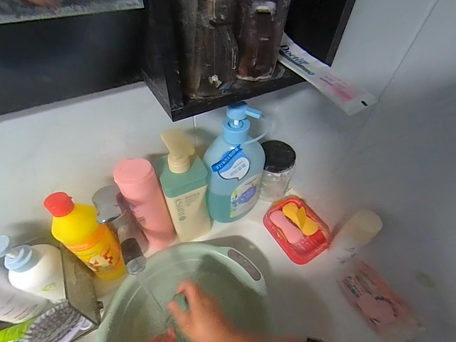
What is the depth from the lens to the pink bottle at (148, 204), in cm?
41.9
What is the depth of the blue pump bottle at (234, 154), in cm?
44.6
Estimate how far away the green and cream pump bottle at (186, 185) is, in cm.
43.5
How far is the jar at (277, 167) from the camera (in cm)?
55.3
